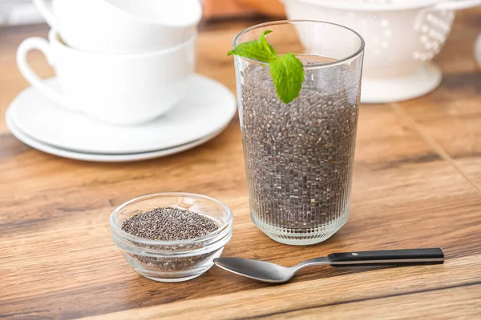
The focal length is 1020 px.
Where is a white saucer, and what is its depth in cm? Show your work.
Position in the image: (126, 140)
Edges: (17, 127), (235, 113)
Apparent span = sqrt((235 - 17)**2 + (127 - 113)**2) = 218 px
True span ~ 16.6 cm
Depth = focal length * true span / apparent span = 1020 * 16.6 / 218 = 77.7 cm
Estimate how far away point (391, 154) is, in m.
0.754
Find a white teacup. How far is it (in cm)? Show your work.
Position in the image: (111, 78)
Edges: (20, 70), (183, 86)
Apparent span = sqrt((183 - 20)**2 + (86 - 70)**2) = 164 px
True span ~ 12.1 cm
Depth = focal length * true span / apparent span = 1020 * 12.1 / 164 = 75.3 cm
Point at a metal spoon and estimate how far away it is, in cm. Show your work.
Position in the image: (333, 261)
Edges: (217, 266), (443, 254)
Apparent span = sqrt((443 - 217)**2 + (266 - 254)**2) = 226 px
True span ~ 13.3 cm
Depth = focal length * true span / apparent span = 1020 * 13.3 / 226 = 60.0 cm
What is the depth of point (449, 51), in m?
0.966
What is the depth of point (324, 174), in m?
0.606
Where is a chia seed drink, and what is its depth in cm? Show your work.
Position in the image: (300, 146)
Edges: (297, 244), (301, 22)
Apparent span = sqrt((301 - 297)**2 + (244 - 22)**2) = 222 px
True span ~ 13.1 cm
Depth = focal length * true span / apparent span = 1020 * 13.1 / 222 = 60.2 cm
